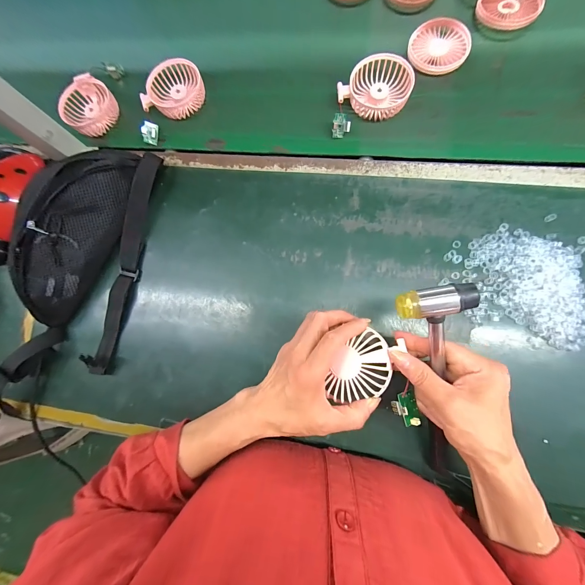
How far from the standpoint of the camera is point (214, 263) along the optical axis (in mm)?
386

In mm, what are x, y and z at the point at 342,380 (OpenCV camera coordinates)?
(51, 91, 266)

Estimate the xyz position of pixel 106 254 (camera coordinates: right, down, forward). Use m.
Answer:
(-0.277, -0.056, 0.384)

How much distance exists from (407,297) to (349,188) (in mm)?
222

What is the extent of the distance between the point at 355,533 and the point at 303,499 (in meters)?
0.047

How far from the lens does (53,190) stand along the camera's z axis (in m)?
0.336

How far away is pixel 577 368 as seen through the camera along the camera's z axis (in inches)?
12.37

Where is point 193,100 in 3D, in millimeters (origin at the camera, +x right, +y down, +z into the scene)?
(-159, -308, 413)

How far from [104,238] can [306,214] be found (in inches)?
11.71

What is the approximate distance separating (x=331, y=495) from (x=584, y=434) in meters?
0.327

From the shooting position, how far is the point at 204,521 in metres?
0.219

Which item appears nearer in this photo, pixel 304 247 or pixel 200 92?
pixel 304 247

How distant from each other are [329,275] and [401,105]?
0.894 ft

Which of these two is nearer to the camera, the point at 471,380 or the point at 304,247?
the point at 471,380

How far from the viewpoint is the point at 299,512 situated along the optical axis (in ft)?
0.710

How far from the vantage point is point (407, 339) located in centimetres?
26.6

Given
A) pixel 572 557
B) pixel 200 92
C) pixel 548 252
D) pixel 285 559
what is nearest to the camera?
pixel 285 559

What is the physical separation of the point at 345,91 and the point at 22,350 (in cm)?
58.6

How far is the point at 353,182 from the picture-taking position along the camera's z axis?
14.80 inches

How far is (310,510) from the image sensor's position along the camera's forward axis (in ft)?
0.718

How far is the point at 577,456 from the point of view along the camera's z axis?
309mm

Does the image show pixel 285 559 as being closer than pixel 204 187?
Yes

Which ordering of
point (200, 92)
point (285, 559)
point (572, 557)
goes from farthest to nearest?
point (200, 92)
point (572, 557)
point (285, 559)
